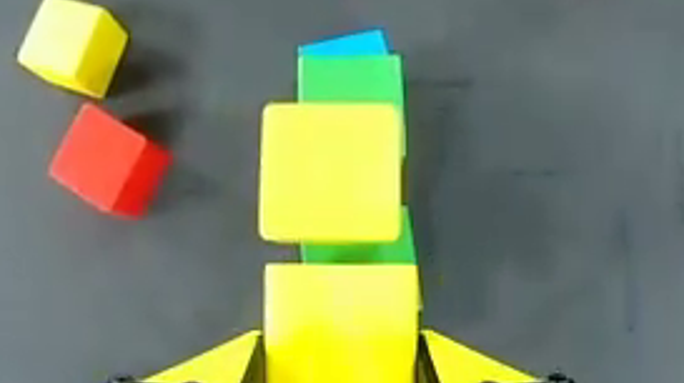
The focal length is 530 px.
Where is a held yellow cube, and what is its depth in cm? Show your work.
Pixel: (342, 324)
Edge pixels: (264, 339), (417, 339)
Size in pixels = 417 - 264 = 153 px
Real size ≈ 2.9 cm
Distance from the camera = focal length * real size / size in pixels = 530 * 2.9 / 153 = 10.0 cm
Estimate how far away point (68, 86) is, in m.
0.196
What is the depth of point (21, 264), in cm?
18.7
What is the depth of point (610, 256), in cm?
20.3
